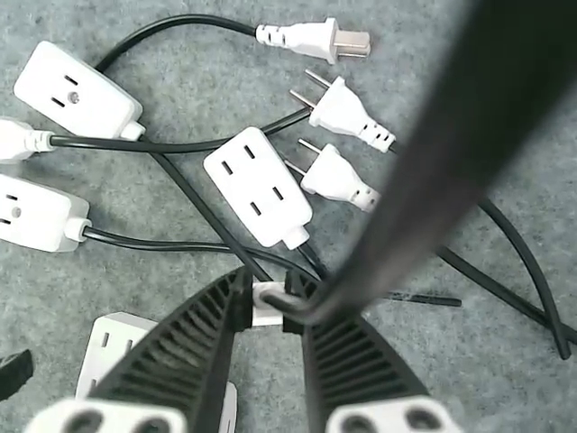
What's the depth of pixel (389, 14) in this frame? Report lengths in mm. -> 197
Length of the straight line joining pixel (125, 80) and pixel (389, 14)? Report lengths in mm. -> 137
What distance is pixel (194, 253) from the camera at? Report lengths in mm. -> 204
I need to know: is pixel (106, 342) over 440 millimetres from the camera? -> no
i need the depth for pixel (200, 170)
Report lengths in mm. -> 205
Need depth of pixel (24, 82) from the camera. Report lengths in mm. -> 188
